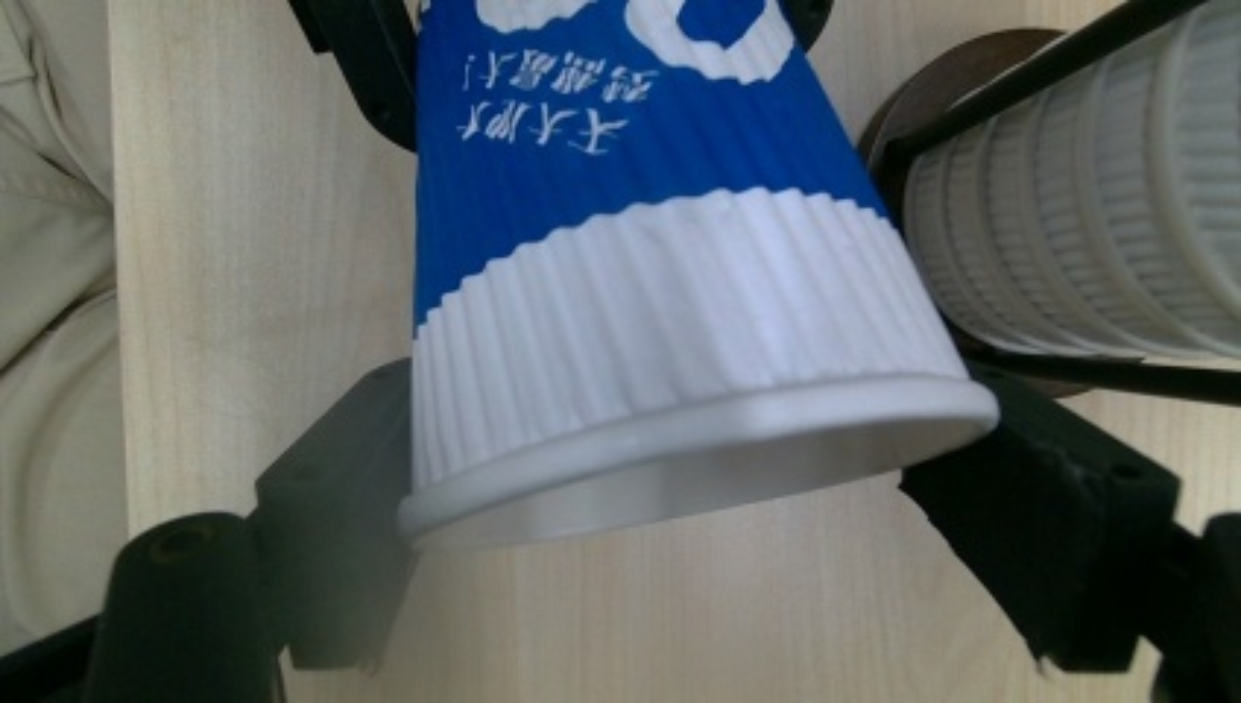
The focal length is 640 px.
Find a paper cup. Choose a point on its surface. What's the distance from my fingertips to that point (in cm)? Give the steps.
Where the fingertips would meet: pixel (669, 387), depth ≈ 11.2 cm
Paper cup: pixel (686, 358), depth ≈ 5.1 cm
Ahead = object depth - fingertip depth = 5.1 - 11.2 = -6.1 cm
Right of the fingertips ≈ -0.3 cm
Down from the fingertips ≈ -0.6 cm
Straight-line distance = √(ahead² + right² + down²) = √((-6.1)² + (-0.3)² + (-0.6)²) = 6.1 cm
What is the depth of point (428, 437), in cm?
6.1
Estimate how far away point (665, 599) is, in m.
0.19
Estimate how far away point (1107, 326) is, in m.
0.13
